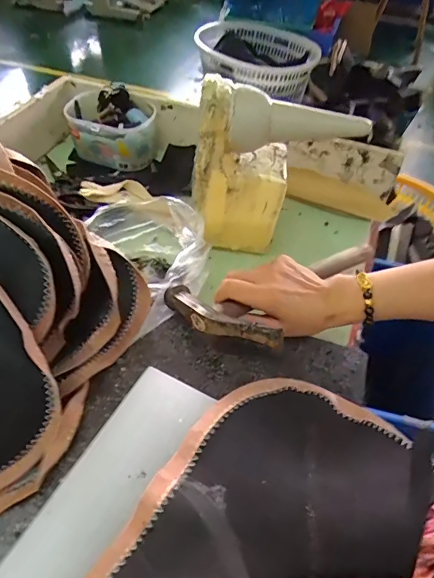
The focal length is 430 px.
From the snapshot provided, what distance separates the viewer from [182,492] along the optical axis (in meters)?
0.32

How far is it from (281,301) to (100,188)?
1.061 feet

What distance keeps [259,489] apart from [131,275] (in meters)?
0.25

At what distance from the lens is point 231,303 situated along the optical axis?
0.42 meters

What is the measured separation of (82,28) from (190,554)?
2834 millimetres

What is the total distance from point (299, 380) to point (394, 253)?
1.00 m

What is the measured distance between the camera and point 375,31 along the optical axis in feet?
7.43

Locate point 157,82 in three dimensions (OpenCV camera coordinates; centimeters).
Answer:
(-36.8, -127.6, 265.6)

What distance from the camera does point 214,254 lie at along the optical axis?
0.56 meters

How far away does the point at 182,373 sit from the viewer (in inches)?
16.65

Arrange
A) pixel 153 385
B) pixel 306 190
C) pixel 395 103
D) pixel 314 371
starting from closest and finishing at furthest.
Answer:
pixel 153 385 → pixel 314 371 → pixel 306 190 → pixel 395 103

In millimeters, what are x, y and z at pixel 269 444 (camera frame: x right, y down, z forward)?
(42, 125, 346)

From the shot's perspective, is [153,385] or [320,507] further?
[153,385]

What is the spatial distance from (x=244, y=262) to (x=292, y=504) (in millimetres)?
319

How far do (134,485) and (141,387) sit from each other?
83mm

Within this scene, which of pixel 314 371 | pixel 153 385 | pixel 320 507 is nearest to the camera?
pixel 320 507

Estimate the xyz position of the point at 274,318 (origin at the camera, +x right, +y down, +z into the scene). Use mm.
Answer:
(57, 29, 424)

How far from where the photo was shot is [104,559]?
292mm

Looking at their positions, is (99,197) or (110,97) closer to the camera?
(99,197)

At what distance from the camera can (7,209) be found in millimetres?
352

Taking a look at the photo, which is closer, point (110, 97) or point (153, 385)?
point (153, 385)

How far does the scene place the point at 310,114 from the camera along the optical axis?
46.8 cm

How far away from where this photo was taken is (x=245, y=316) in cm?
42.8
